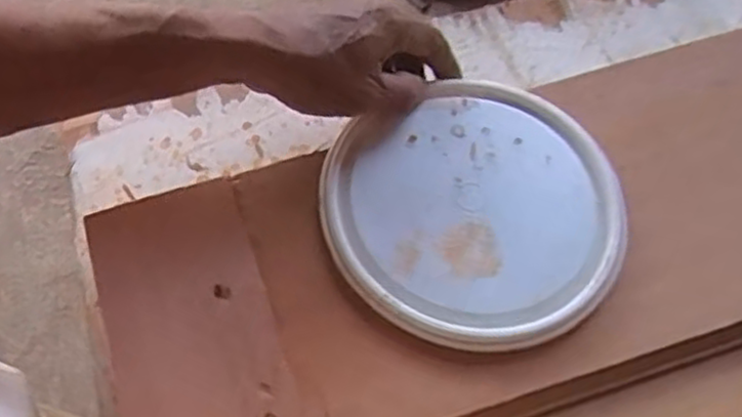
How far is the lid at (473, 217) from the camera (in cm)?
44.4
